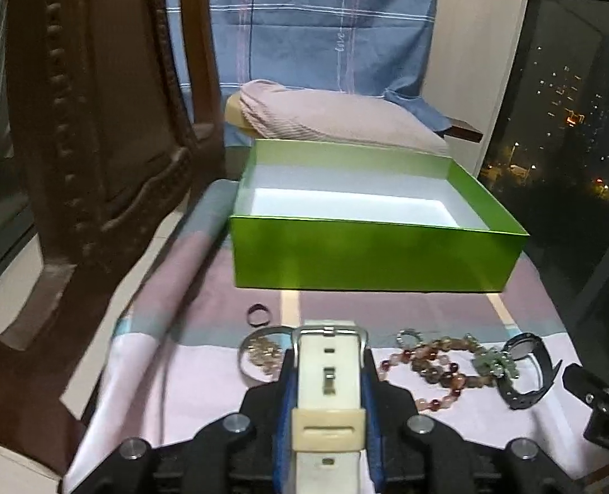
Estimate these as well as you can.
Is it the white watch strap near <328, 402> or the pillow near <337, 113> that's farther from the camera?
The pillow
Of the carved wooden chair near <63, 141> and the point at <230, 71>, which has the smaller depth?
The carved wooden chair near <63, 141>
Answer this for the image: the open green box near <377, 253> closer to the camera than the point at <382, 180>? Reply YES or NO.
YES
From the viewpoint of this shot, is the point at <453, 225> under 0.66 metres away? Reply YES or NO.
YES
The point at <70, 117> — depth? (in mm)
Approximately 144 millimetres
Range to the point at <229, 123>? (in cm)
Approximately 56.2 centimetres
